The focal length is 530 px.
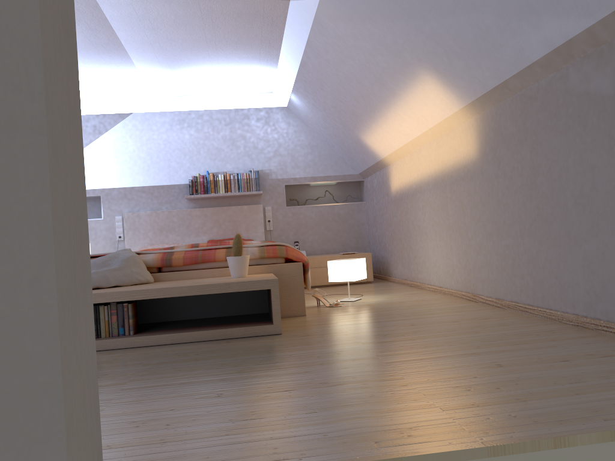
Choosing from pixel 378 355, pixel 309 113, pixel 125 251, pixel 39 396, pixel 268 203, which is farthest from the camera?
pixel 268 203

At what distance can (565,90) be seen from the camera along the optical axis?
8.33 ft

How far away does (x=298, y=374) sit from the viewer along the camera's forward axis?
2004 mm

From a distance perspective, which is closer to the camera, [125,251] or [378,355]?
[378,355]

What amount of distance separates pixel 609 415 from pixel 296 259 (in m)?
2.48

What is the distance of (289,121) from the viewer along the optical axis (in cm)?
666

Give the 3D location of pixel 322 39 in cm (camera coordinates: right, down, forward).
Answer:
(12, -154, 429)

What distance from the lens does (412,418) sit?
4.72ft

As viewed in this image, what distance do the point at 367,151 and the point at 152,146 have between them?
2636 mm

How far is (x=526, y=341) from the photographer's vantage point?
2.28m

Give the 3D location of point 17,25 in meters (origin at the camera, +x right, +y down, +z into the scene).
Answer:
(-0.50, -0.36, 0.93)

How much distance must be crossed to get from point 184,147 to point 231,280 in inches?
152

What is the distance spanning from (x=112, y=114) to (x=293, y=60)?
2.56m

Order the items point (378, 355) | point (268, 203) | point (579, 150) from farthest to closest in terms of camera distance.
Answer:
point (268, 203) > point (579, 150) > point (378, 355)

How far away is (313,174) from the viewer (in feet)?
21.9

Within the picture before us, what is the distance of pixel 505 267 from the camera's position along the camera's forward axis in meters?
3.24

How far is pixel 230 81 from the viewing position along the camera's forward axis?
605cm

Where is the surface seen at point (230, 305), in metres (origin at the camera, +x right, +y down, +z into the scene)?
(-0.49, 0.48, 3.43)

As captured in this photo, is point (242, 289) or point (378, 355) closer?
point (378, 355)

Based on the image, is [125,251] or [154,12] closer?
[125,251]

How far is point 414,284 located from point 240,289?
8.15ft

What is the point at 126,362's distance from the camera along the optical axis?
2.44 m

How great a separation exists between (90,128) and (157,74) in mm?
1323
